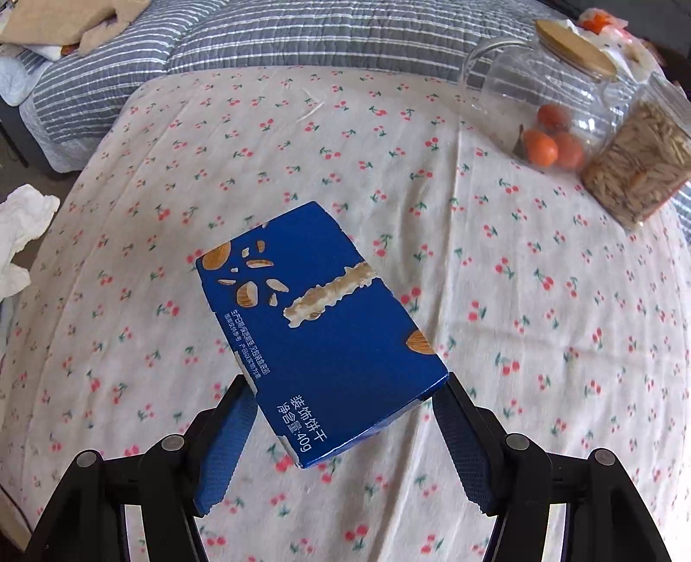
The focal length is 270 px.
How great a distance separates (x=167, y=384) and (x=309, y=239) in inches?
5.73

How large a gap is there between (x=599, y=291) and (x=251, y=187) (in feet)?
0.98

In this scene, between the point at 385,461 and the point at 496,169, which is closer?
the point at 385,461

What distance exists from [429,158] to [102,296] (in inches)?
11.61

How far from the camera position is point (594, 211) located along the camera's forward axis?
226mm

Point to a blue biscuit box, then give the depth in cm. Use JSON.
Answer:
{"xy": [320, 329], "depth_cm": 9.7}

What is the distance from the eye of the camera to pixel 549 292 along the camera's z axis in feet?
0.64

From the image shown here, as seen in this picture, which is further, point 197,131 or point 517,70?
point 197,131

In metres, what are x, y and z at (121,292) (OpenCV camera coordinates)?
(-0.176, 0.001, 0.197)

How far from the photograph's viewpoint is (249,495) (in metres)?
0.15

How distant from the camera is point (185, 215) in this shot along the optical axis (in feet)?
0.73

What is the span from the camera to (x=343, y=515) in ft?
0.47

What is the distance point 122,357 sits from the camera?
178mm

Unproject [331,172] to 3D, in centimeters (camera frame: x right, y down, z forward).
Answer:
(-1.2, -9.4, 23.5)

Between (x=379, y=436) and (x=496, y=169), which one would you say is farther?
(x=496, y=169)

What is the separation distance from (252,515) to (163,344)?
125mm

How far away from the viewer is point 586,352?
17.7 centimetres

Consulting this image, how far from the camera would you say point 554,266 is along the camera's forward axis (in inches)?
7.97
